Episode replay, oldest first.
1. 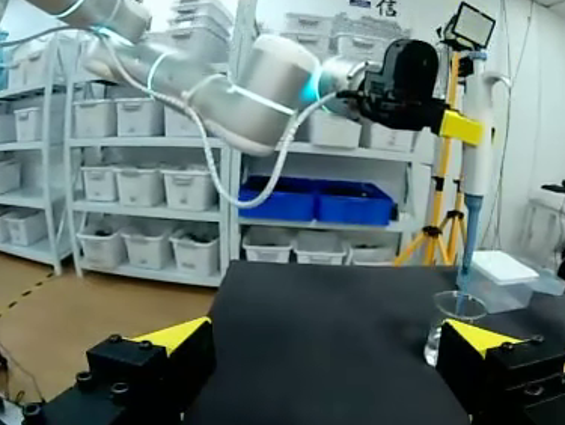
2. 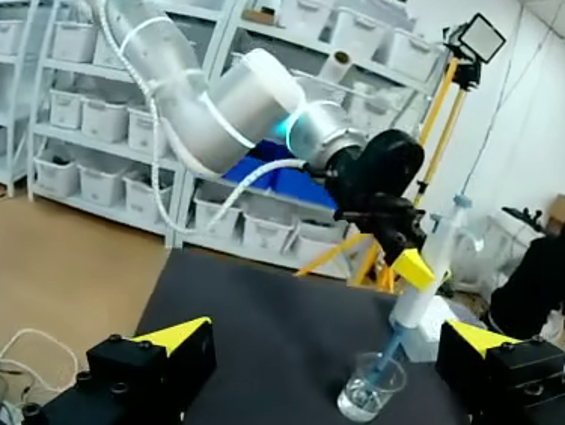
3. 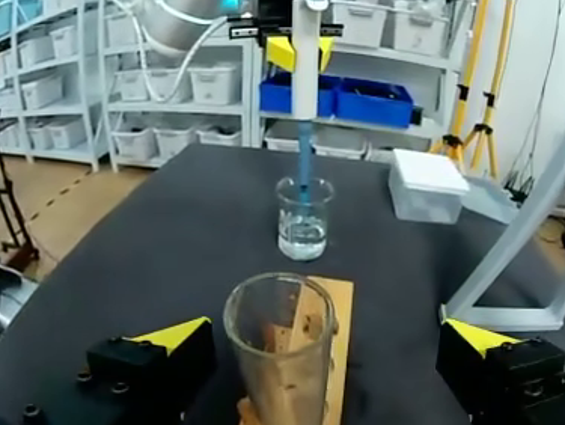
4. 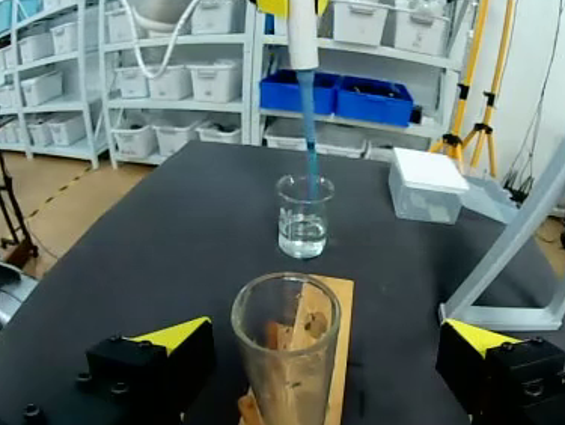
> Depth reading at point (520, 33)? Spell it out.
One hundred fifty centimetres.
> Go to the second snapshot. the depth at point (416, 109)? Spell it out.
One hundred ninety centimetres.
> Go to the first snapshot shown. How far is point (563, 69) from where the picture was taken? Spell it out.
One hundred eighty-six centimetres.
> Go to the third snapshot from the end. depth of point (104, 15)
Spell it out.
Thirty-six centimetres.
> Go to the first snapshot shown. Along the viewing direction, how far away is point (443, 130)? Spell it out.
Twenty-seven centimetres.
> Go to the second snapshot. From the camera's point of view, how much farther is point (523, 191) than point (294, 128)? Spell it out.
One hundred ninety-three centimetres.
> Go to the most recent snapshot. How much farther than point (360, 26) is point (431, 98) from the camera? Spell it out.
Sixty-one centimetres.
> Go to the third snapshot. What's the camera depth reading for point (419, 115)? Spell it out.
One hundred sixty-five centimetres.
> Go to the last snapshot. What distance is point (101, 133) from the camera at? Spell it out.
Two hundred forty centimetres.
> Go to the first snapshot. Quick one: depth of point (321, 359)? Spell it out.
Thirty-five centimetres.
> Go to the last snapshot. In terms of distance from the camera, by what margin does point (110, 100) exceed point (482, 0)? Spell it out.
Ninety-six centimetres.
